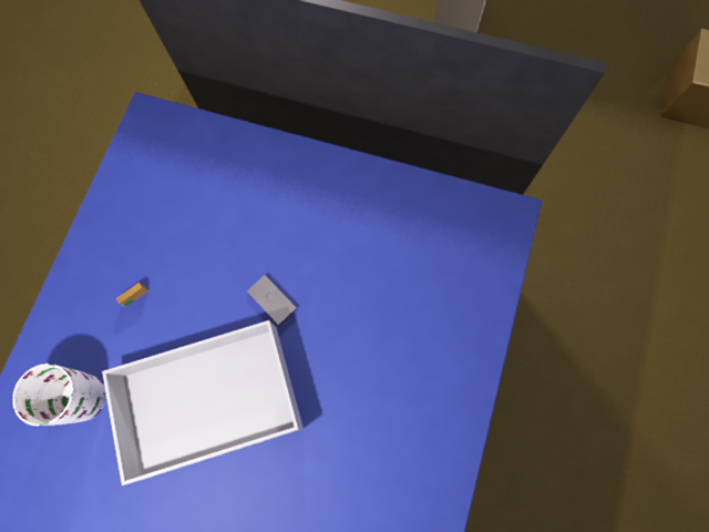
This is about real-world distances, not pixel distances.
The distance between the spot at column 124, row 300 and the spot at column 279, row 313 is 0.298 m.
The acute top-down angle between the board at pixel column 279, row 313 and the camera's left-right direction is 46°.
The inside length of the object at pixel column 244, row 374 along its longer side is 0.295 m.
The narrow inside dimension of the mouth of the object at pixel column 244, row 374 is 0.186 m.
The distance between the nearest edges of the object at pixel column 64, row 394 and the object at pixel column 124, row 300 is 0.138 m.
